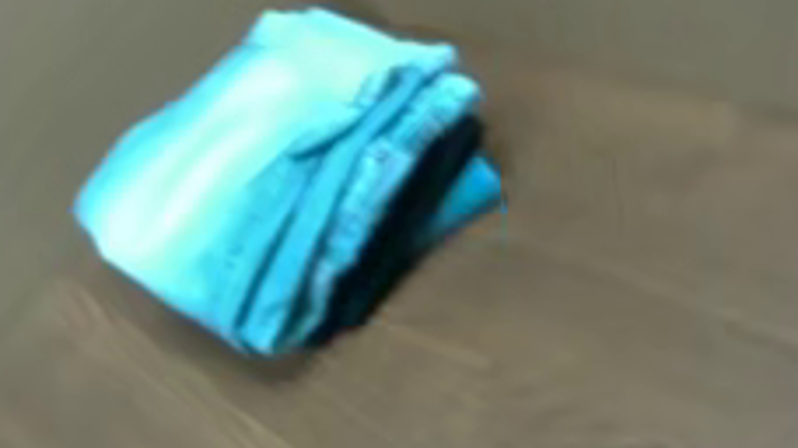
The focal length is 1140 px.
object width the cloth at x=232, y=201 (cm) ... 26.2
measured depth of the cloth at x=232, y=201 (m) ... 0.804
